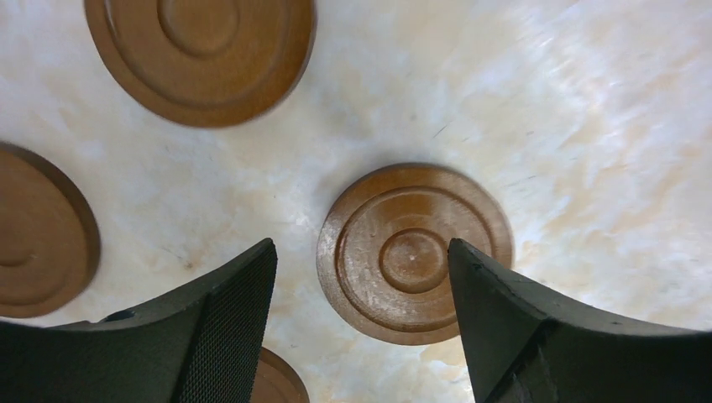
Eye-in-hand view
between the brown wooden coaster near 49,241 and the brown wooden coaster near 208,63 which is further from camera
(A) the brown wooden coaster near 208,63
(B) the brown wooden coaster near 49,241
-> B
